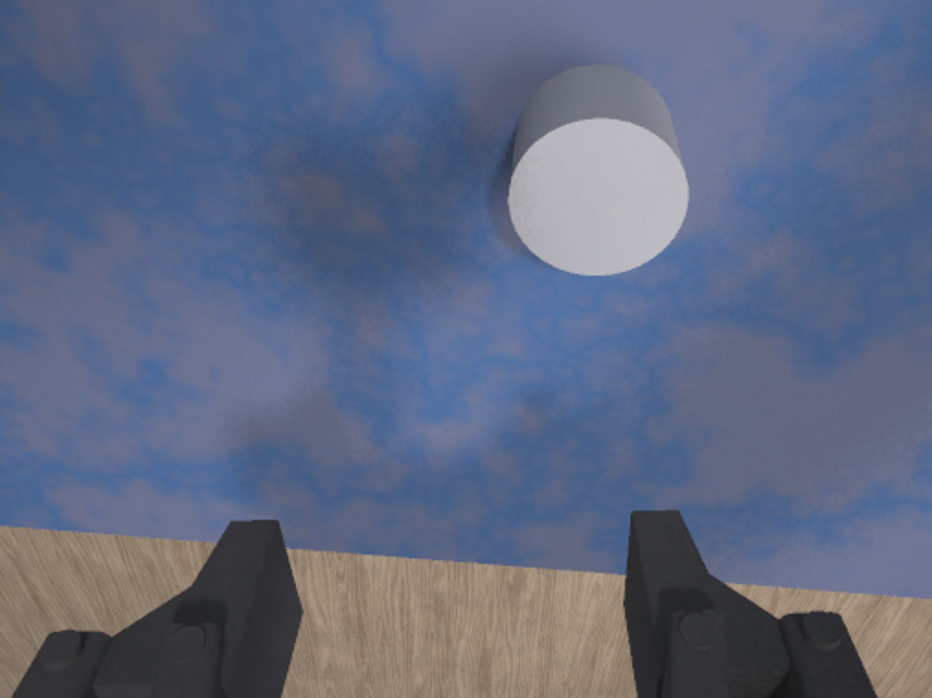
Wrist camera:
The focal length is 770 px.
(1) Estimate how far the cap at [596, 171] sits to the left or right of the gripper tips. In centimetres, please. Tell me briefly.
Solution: Something like 2.4 centimeters to the right.
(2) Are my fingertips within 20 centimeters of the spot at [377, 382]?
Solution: Yep
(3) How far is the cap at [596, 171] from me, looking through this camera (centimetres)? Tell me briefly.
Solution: Depth: 14.2 centimeters.
